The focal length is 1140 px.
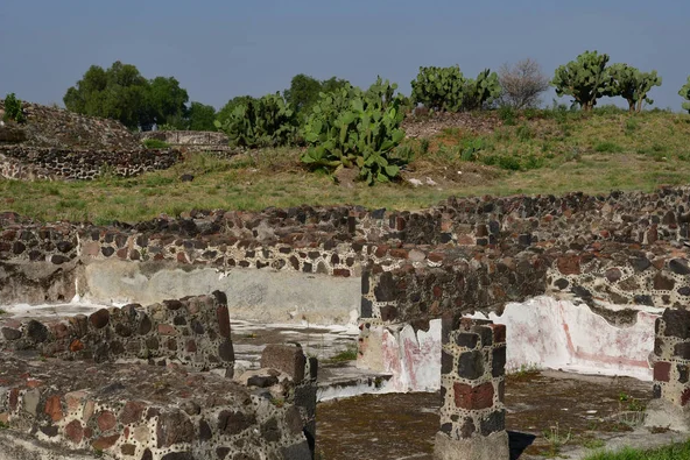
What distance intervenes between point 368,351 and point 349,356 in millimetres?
686

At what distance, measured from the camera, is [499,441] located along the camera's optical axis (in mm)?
7878

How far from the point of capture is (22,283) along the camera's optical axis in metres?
14.8

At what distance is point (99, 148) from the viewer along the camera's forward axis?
37.1m

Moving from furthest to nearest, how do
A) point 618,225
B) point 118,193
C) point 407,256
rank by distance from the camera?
point 118,193 → point 618,225 → point 407,256

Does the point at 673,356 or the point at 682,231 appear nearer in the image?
the point at 673,356

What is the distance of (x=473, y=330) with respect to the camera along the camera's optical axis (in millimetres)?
7914

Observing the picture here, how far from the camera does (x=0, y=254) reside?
14976 mm

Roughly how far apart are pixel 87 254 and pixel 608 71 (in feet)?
141

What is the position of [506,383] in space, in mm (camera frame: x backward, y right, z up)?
(-10898, 1547, -1474)

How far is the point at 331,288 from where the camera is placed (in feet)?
44.4

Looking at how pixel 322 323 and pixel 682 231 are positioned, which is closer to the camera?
pixel 322 323

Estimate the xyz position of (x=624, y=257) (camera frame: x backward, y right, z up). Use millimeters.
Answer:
(-12062, 2961, -297)

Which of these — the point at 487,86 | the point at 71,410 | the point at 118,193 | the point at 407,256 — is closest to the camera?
the point at 71,410

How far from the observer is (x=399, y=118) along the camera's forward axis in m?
32.1

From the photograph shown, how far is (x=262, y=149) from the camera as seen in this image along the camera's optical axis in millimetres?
36064

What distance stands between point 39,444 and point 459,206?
17877 mm

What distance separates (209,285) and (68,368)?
25.4 feet

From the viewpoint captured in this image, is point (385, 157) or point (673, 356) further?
point (385, 157)

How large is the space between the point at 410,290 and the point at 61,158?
22.0 metres

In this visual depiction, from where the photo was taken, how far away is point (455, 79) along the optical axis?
52.9 m

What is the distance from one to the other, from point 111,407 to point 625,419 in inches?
208

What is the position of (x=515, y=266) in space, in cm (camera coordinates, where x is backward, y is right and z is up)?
(-1214, 182, -39)
